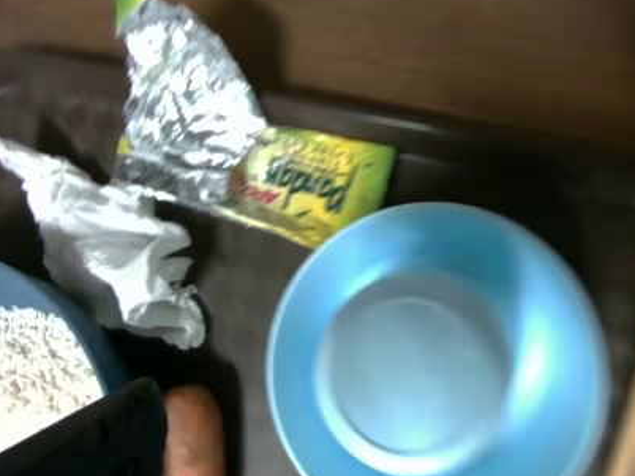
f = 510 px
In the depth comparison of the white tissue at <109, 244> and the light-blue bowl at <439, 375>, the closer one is the light-blue bowl.
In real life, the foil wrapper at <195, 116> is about 8.2 cm long.
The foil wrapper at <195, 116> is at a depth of 23.4 cm.
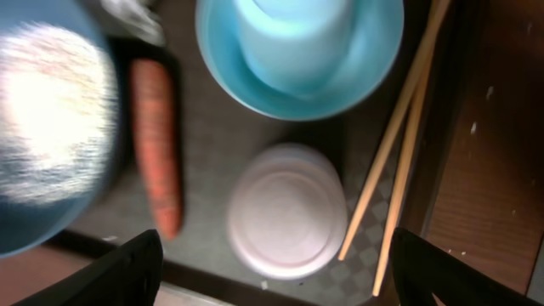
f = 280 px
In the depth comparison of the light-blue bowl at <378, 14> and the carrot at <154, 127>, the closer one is the light-blue bowl.
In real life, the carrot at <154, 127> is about 12.7 cm long.
